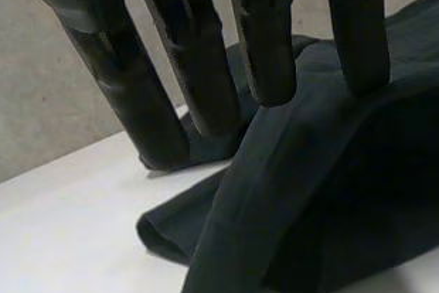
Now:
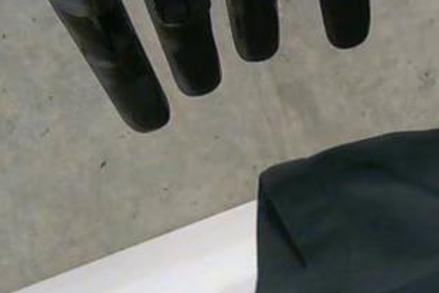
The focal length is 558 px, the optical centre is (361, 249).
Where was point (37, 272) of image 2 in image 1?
[103, 129]
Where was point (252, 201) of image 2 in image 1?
hidden
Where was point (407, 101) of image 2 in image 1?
out of view
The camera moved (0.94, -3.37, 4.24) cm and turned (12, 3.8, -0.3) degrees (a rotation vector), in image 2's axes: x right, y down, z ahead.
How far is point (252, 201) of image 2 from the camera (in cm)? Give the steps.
In image 1: hidden, so can't triangulate
Estimated depth ≈ 69.5 cm
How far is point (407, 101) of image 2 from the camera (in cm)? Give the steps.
In image 1: out of view, so can't triangulate
Estimated depth ≈ 74.5 cm
